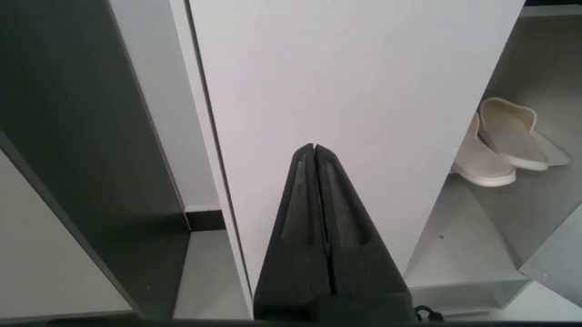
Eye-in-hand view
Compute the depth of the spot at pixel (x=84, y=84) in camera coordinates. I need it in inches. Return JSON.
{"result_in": 13.4}
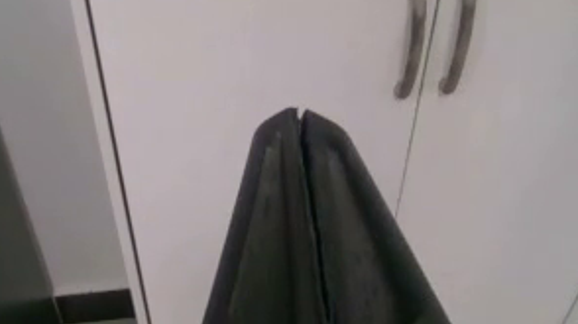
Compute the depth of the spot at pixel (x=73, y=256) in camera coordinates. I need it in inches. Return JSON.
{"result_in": 34.7}
